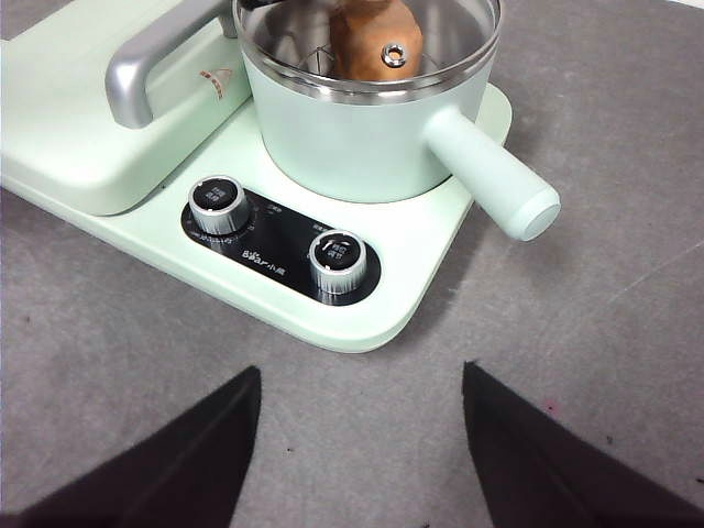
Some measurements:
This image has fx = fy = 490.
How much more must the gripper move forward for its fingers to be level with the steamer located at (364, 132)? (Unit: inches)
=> That'd be 7.1 inches.
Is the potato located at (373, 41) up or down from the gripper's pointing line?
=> For pointing at the potato located at (373, 41), the required vertical shift in the gripper's frame is up.
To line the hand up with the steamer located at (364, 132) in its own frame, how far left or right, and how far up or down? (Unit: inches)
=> It's 0.1 inches to the right and 1.6 inches up in the gripper's frame.
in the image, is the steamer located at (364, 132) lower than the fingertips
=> No.
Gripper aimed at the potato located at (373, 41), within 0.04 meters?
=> No
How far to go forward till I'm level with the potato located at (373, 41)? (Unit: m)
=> It's 0.213 meters.
